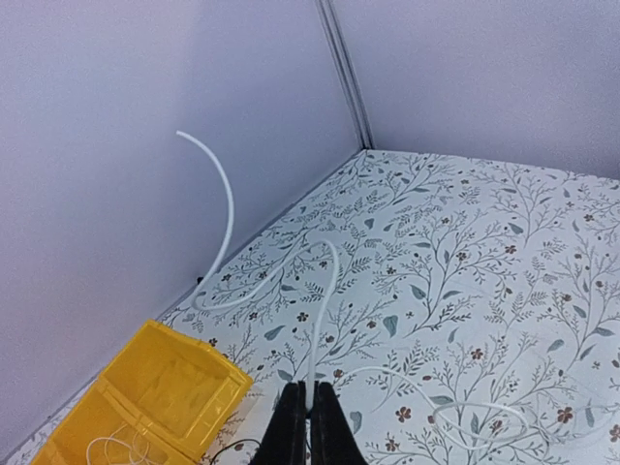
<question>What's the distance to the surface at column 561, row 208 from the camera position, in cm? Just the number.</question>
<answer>43</answer>
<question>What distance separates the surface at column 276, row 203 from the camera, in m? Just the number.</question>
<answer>0.73</answer>
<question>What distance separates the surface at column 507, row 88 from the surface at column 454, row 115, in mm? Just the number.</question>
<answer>145</answer>
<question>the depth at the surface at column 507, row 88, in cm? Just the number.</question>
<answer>54</answer>
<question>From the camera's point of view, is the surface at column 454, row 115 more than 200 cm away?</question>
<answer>No.</answer>
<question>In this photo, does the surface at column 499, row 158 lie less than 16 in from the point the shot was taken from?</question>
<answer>No.</answer>
